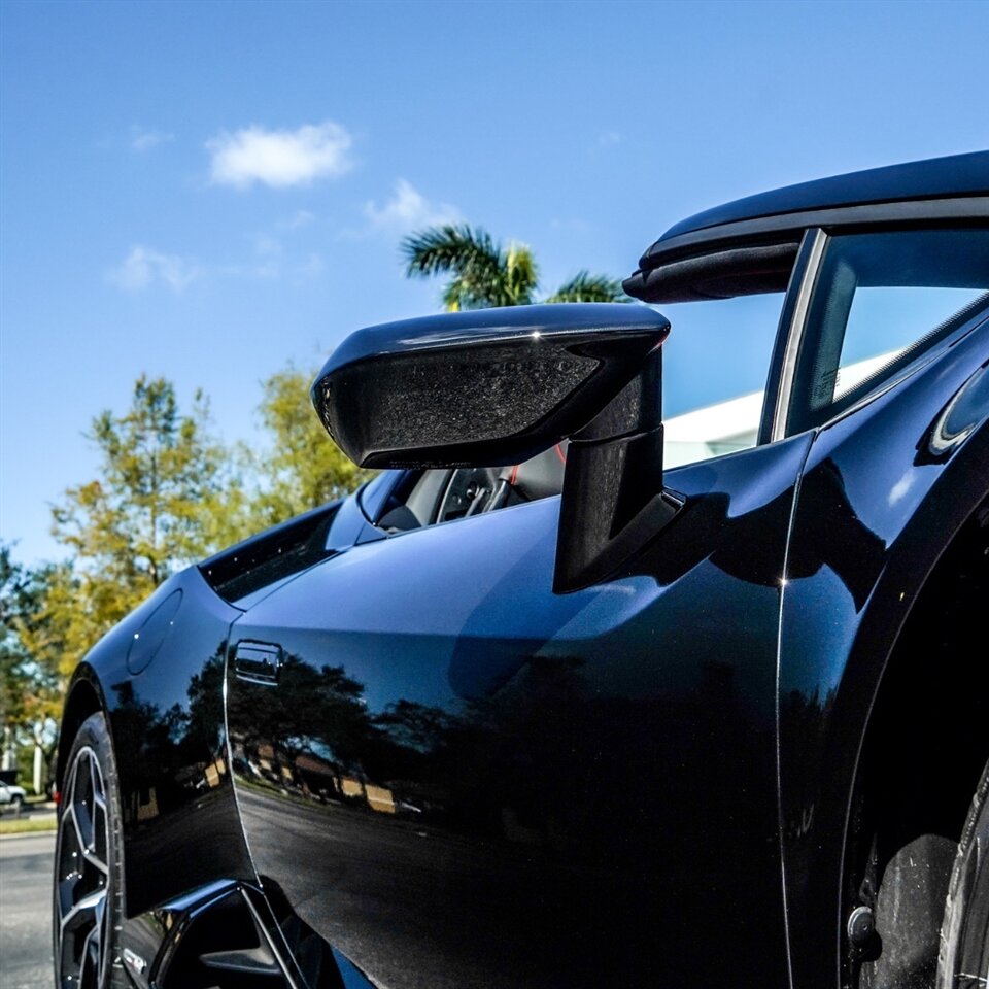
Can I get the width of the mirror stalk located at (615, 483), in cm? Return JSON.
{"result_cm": 9.0}

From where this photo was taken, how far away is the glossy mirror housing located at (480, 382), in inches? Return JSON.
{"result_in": 53.3}

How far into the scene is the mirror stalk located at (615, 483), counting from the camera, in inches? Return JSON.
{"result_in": 56.8}

